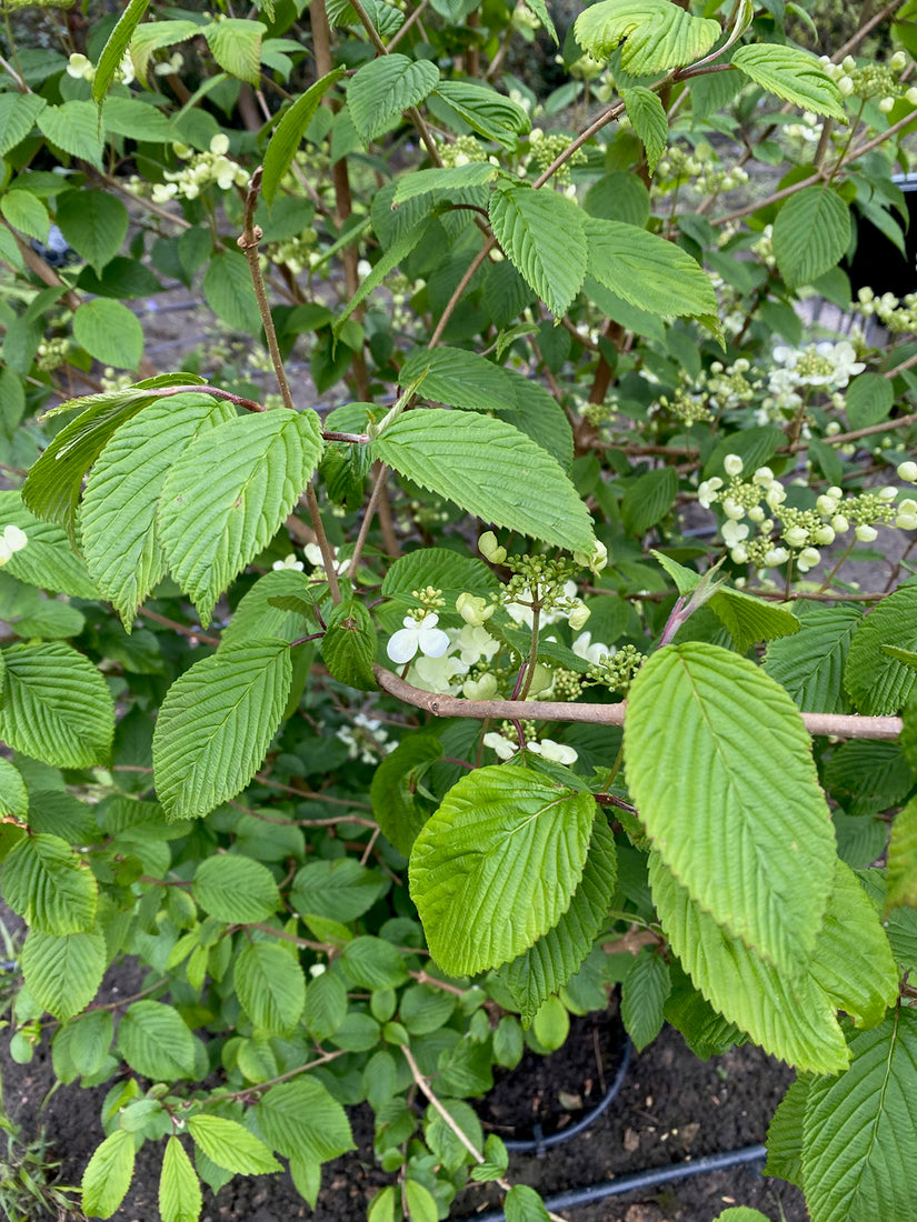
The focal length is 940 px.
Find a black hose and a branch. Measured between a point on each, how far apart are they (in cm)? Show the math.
Black hose: pixel (584, 1122), depth ≈ 73.3 cm
Branch: pixel (604, 710), depth ≈ 28.1 cm
Gap in the image plane ≈ 37.5 cm
Depth gap = 73.3 − 28.1 = 45.2 cm
Distance = √(gap in the image plane² + depth gap²) = √(37.5² + 45.2²) = 58.7 cm
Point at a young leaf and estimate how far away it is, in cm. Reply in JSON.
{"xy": [737, 798], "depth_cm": 23.5}
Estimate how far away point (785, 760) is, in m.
0.236
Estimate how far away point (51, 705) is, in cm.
40.4
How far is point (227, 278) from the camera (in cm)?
63.0
